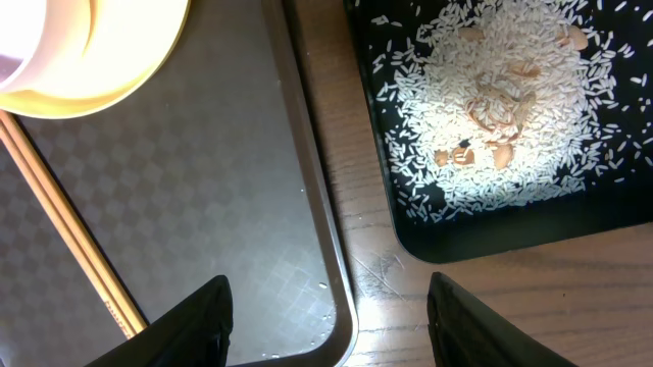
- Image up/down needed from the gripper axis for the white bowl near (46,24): up
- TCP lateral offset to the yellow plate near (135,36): left 12.0 cm
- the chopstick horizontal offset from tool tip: left 18.6 cm
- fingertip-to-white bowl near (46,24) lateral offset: left 13.9 cm
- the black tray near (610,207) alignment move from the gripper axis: right 17.0 cm, down 2.3 cm
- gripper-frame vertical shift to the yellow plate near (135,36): up 6.9 cm
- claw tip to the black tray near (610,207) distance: 19.8 cm
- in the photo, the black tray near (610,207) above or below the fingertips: above
